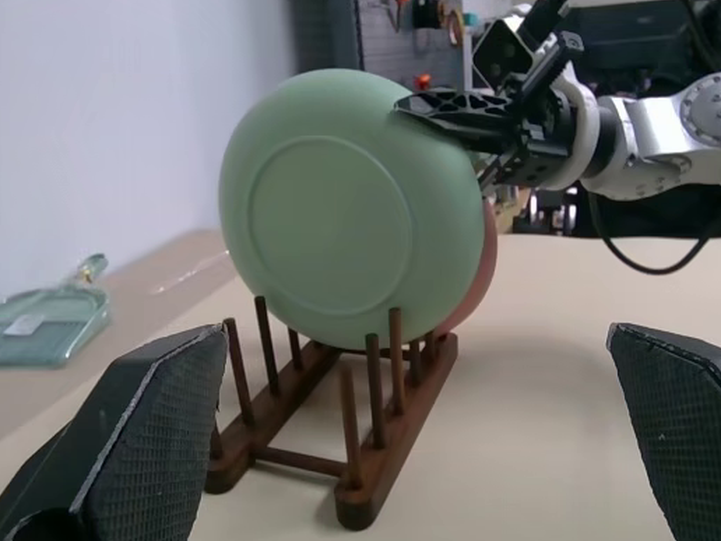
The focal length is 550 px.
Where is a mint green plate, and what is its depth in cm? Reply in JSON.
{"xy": [350, 207], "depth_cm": 33.0}
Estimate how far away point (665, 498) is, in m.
0.084
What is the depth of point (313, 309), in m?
0.366
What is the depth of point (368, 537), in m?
0.295
